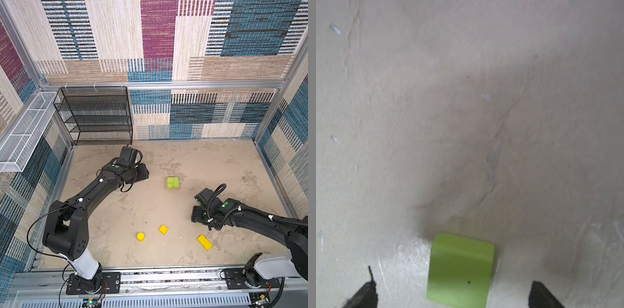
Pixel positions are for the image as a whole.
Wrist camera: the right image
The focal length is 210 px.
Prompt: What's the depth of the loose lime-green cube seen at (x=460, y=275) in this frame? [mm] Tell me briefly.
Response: 101 mm or so.

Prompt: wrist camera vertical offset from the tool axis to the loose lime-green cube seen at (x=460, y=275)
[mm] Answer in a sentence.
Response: You need 3 mm up.

